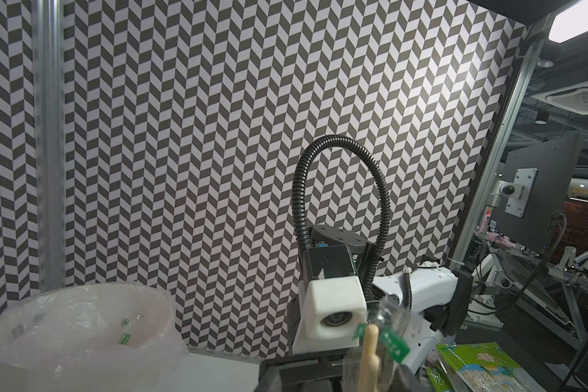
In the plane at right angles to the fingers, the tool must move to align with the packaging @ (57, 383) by 29.2 cm left and 18.5 cm down.
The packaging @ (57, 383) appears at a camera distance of 28.5 cm.
